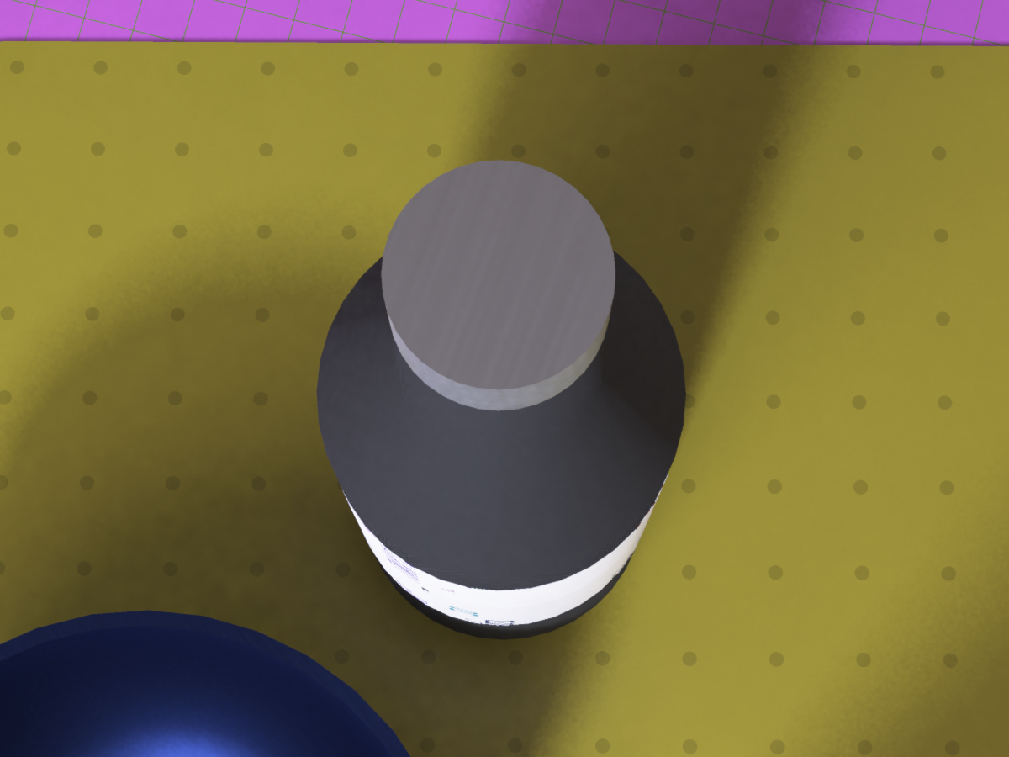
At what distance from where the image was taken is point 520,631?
544 mm

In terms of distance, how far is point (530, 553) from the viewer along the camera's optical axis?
420 millimetres

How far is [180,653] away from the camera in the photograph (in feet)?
1.737

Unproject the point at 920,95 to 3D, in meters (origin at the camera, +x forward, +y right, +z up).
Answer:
(0.583, 0.091, 0.062)

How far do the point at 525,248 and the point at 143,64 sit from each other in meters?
0.262

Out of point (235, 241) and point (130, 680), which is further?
point (235, 241)

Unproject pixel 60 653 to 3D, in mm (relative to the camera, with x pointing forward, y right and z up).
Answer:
(523, -87, -54)

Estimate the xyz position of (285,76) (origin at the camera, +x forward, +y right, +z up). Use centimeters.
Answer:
(58.5, -4.8, 6.6)

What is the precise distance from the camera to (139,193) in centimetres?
58.0

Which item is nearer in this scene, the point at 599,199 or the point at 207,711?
the point at 207,711

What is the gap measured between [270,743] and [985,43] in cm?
21.7

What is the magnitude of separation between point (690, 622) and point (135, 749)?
0.119 meters

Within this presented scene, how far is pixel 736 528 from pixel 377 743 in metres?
0.098

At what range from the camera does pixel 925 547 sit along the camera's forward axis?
56.7 centimetres

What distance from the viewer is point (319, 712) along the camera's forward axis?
53.0 centimetres

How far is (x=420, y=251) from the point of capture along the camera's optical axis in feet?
1.120

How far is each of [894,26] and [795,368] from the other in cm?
8.0

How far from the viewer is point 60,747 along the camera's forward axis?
54.6 cm

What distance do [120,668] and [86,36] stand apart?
0.473 ft

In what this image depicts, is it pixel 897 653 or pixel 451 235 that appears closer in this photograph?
pixel 451 235

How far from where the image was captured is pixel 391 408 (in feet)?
1.308

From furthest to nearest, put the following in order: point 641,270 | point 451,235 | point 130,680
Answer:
point 641,270 > point 130,680 > point 451,235

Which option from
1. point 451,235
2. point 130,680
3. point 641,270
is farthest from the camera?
point 641,270
